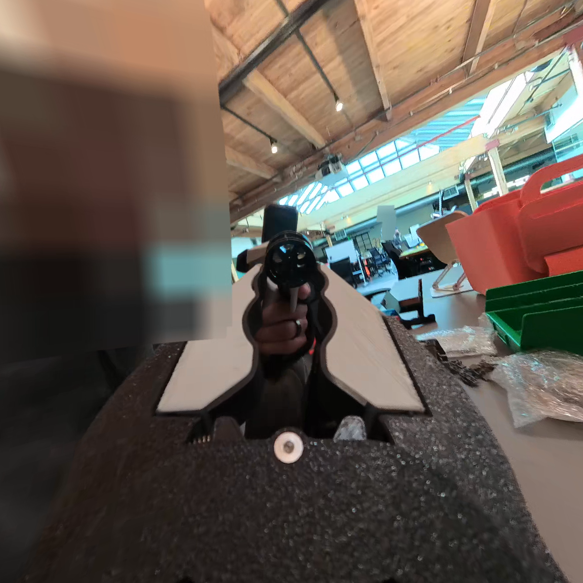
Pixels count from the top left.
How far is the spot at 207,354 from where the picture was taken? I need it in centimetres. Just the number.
7.8
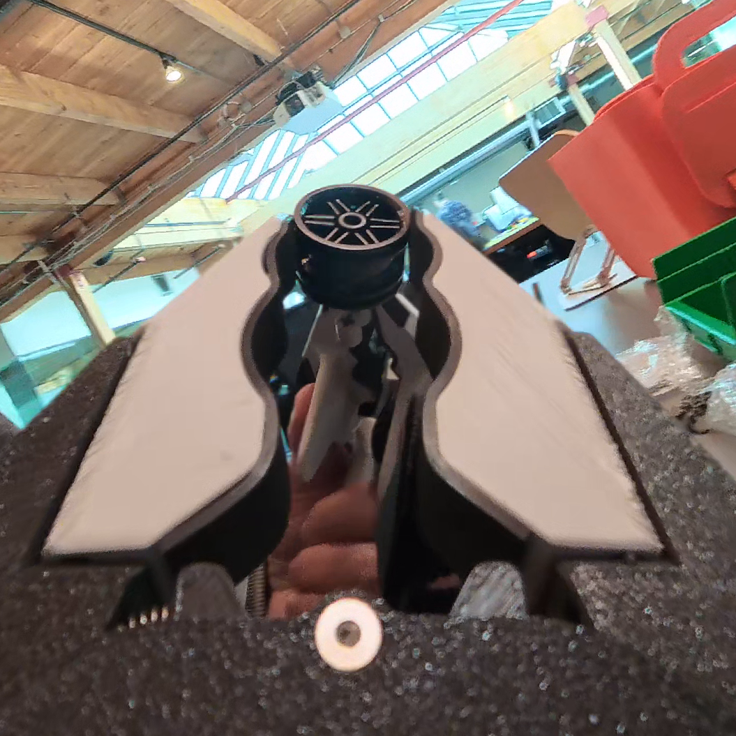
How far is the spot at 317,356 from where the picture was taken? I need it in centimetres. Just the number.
21.5
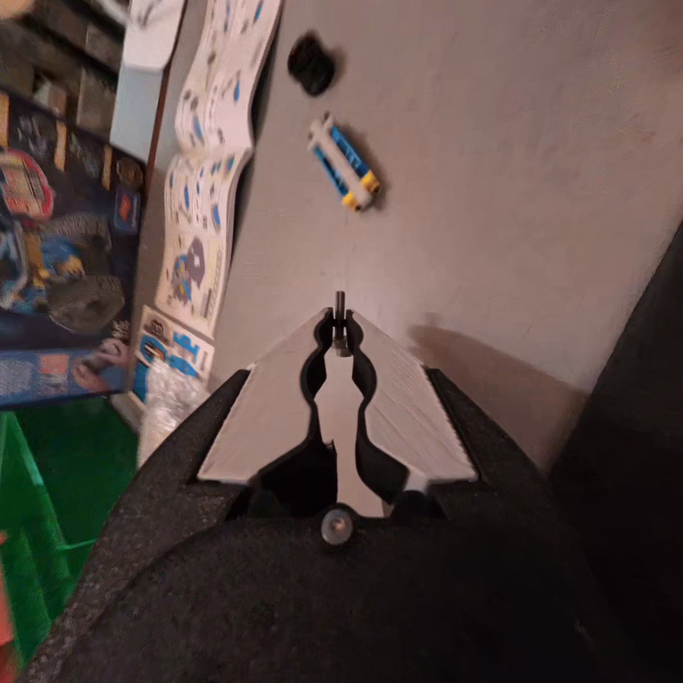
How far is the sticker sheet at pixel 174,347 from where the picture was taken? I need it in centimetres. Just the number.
33.0
